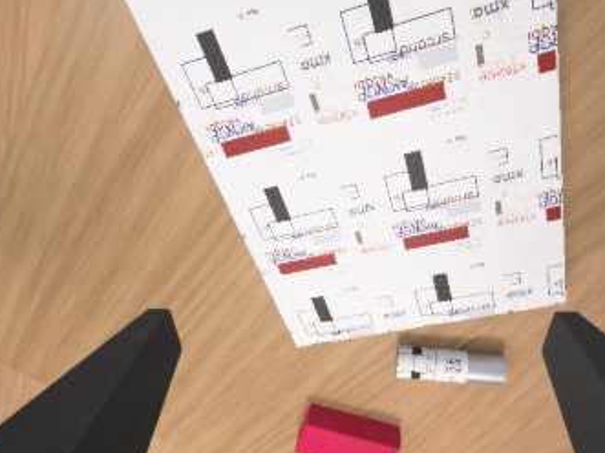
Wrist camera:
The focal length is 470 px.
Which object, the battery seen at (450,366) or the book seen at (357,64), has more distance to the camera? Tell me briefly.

I'd go with the battery.

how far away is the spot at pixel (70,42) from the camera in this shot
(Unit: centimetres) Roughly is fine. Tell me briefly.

It's 24 cm away.

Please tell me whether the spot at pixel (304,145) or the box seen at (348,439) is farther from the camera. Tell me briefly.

My answer is the box seen at (348,439).

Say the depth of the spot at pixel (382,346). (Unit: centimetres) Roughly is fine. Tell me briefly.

Depth: 31 cm.

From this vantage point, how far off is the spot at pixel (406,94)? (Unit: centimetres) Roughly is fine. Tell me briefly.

The camera is 22 cm from the spot at pixel (406,94).

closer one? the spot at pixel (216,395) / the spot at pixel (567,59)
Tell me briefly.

the spot at pixel (567,59)

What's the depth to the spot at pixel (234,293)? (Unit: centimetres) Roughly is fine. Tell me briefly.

31 cm from the camera.

